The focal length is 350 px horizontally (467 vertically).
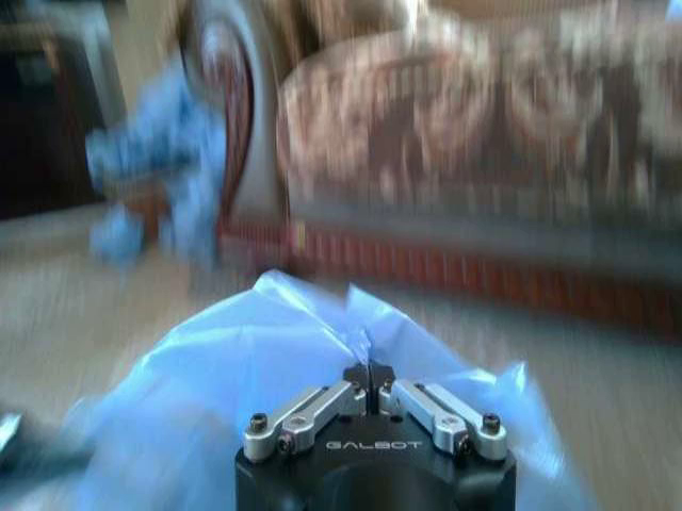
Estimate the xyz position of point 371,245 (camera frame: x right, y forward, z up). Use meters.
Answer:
(0.063, 0.822, 0.030)

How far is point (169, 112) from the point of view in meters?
1.286

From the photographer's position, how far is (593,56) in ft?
1.676

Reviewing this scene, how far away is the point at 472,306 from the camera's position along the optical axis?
86.4 cm

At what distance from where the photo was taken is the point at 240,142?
2.937 ft

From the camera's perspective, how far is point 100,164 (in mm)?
1371

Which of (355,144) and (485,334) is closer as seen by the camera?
(355,144)

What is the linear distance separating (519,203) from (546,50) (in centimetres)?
18.3

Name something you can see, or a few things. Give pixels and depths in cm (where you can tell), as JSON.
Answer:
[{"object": "sofa", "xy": [480, 139], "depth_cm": 59.0}, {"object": "garbage bag", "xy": [268, 373]}]

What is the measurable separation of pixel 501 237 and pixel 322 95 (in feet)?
1.385

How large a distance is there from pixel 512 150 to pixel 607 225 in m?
0.212

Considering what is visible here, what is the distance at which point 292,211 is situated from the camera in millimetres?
904

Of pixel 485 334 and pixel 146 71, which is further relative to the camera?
pixel 146 71

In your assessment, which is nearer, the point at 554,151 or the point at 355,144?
the point at 554,151

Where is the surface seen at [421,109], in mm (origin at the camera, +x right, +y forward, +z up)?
(138, 624, 208)

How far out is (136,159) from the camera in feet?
4.311

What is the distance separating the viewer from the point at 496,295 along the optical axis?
0.722 metres

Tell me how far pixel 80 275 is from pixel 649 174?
1485 millimetres
